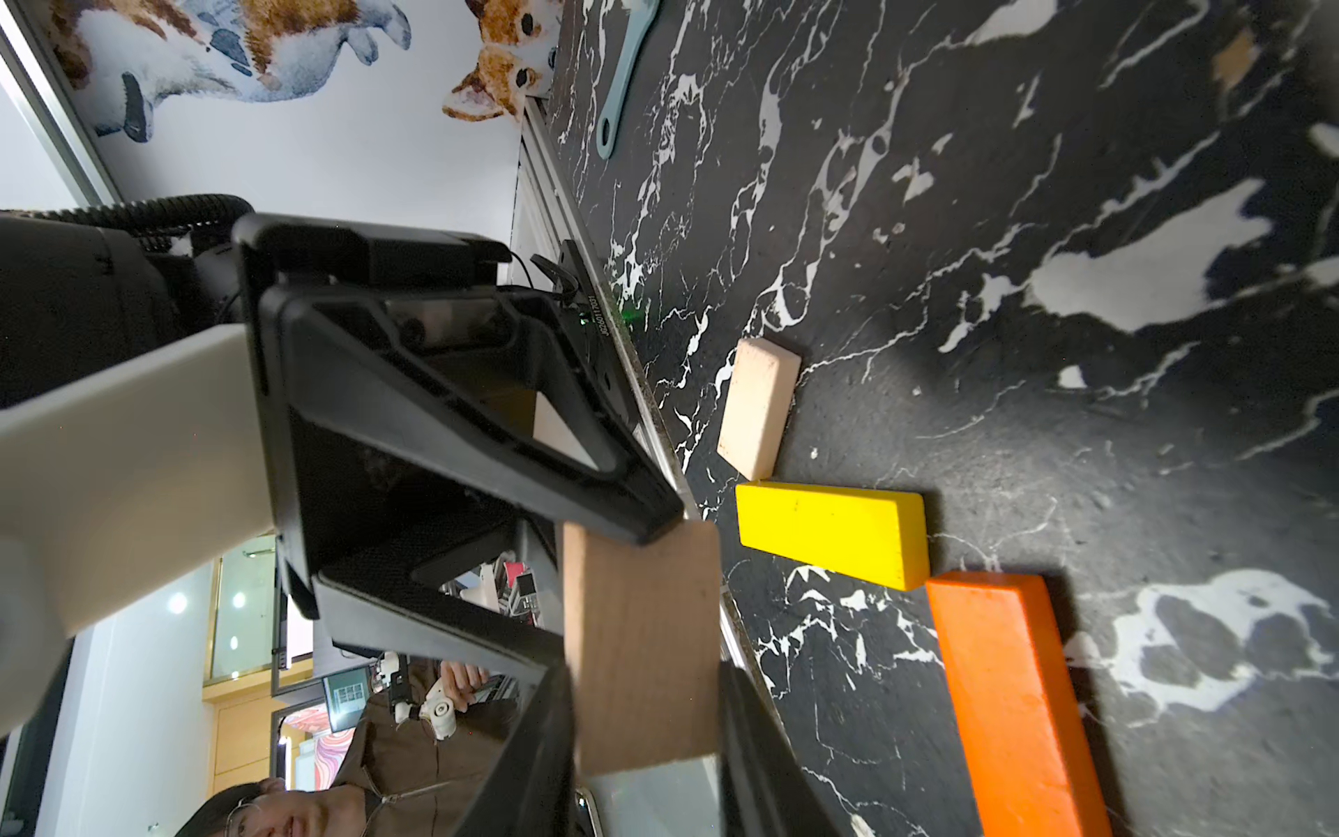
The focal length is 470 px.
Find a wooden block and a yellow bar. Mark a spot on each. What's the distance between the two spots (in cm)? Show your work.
Wooden block: pixel (1020, 727), depth ≈ 13.3 cm
Yellow bar: pixel (848, 530), depth ≈ 18.0 cm
Difference in the image plane ≈ 5.2 cm
Depth difference = 18.0 − 13.3 = 4.7 cm
Total distance = √(difference in the image plane² + depth difference²) = √(5.2² + 4.7²) = 7.0 cm
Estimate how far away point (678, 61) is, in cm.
27.2
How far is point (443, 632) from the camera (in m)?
0.11
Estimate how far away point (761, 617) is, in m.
0.26
